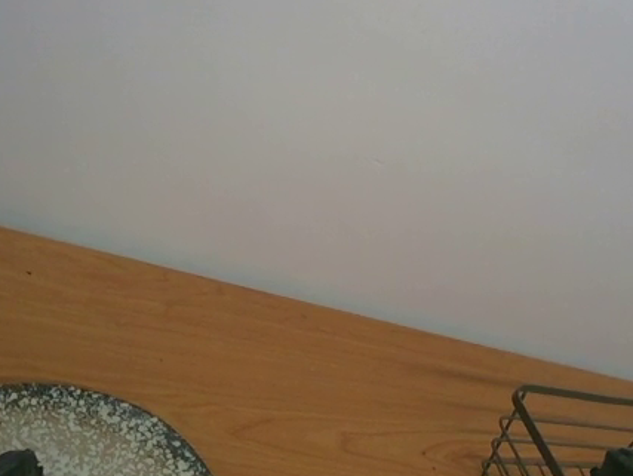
How far back from the lens is the point at (x=310, y=451)? In cm, please. A rough figure will do. Spell it out.
fifty-two centimetres
Looking at this photo, would you say the point at (x=577, y=34) is nearer to the camera than the point at (x=528, y=303)? Return a boolean.
true
closer one? the point at (x=398, y=453) / the point at (x=479, y=346)
the point at (x=398, y=453)
Find the distance between the point at (x=274, y=135) and the camera. In cm, please. A rough figure will do. Spell it out.
fifty-nine centimetres
Looking at this photo, what's the depth of the point at (x=166, y=202)? In cm, please. A rough figure will do. Spell it out.
sixty-one centimetres
Give an estimate of the distance between the point at (x=274, y=135) and the point at (x=166, y=202). In cm, please. A rough figure will do. Spell it out.
fourteen centimetres
